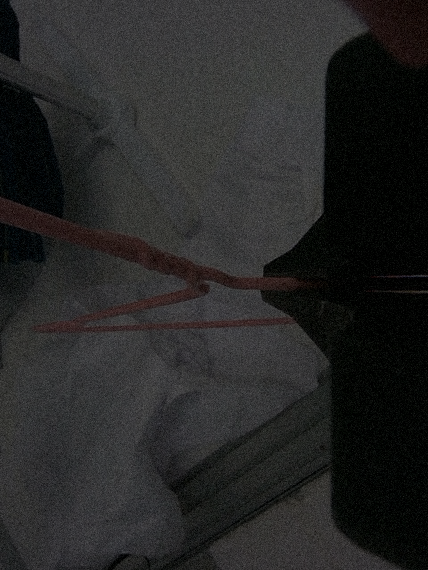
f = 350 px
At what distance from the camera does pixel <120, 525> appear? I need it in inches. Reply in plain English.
The camera is 14.6 in from pixel <120, 525>.

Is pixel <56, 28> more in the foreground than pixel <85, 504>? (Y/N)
N

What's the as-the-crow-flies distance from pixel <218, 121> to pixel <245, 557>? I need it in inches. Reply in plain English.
About 19.5 in.

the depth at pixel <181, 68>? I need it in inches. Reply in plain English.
Maybe 16.0 in.

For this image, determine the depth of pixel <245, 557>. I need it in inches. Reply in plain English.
The depth is 15.6 in.

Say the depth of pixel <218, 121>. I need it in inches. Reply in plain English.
About 15.4 in.

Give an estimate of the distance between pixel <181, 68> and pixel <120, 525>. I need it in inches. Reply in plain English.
My estimate is 20.3 in.

